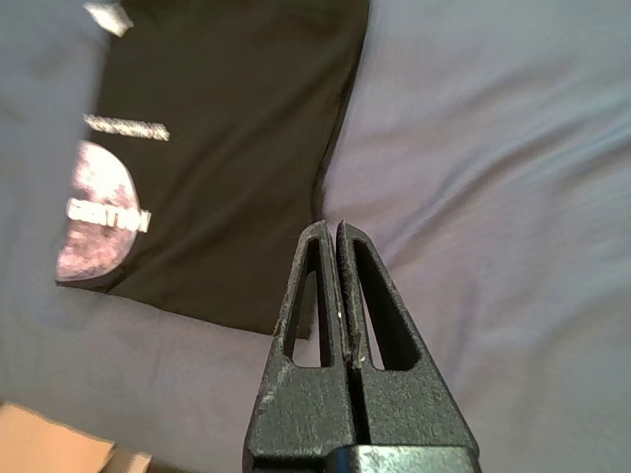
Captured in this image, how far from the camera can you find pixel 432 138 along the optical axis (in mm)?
324

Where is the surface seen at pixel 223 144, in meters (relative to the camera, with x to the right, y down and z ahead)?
(-0.083, -0.083, 0.380)

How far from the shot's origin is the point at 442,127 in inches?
12.73

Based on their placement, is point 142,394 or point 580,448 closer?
point 580,448

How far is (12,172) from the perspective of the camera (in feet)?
1.452

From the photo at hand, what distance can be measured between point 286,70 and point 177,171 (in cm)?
13.5

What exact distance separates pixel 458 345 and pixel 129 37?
43.1 cm

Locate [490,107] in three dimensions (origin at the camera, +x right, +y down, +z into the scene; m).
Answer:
(0.128, -0.095, 0.316)

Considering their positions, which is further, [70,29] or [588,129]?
[70,29]

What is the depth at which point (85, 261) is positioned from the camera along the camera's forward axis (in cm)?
39.4

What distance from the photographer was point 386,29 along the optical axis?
35.9 centimetres

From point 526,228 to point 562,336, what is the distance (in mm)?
72

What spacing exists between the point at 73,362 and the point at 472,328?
354mm

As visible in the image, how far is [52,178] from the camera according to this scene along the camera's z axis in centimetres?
42.5

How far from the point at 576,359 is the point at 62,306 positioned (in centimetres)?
42.8

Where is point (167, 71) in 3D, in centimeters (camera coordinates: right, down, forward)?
(-14.5, -16.3, 41.2)

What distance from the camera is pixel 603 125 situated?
0.288 m

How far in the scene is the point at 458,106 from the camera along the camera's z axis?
0.324 metres

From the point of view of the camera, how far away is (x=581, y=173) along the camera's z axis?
0.938 ft

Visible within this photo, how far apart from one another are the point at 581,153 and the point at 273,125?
23.1 cm

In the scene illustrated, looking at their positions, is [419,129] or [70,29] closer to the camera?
[419,129]
